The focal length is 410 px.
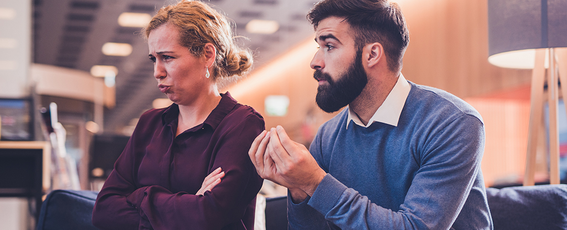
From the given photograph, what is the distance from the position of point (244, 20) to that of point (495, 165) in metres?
5.24

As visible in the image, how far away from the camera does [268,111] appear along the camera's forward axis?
1052 cm

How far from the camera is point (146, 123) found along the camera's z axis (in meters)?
1.52

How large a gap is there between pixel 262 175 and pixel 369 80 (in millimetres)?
469

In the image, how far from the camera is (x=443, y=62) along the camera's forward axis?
227 inches

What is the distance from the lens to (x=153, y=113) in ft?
5.14

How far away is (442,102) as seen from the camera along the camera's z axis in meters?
1.19

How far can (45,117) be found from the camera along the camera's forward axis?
4.81m

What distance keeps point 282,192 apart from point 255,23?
409cm

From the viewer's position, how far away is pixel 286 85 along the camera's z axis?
36.9 ft

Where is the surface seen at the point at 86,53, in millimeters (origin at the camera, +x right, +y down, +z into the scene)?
(-5052, -1578, 10453)

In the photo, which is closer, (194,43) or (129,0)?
(194,43)

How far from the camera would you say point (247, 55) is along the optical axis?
1670 millimetres

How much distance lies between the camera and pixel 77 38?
918 cm

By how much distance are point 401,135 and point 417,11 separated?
5710mm

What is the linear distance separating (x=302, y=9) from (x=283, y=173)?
22.6 ft

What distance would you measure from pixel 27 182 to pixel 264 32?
20.3 ft

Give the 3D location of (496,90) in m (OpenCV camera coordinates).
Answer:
(2.60, -0.30, 4.98)

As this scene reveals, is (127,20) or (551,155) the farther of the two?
(127,20)

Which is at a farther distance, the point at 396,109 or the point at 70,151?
the point at 70,151

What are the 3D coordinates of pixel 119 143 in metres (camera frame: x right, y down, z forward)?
(-1.95, 0.34, 4.84)

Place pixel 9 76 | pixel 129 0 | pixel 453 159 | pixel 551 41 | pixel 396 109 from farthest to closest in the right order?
pixel 129 0
pixel 9 76
pixel 551 41
pixel 396 109
pixel 453 159

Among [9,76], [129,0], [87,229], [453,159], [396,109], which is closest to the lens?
[453,159]
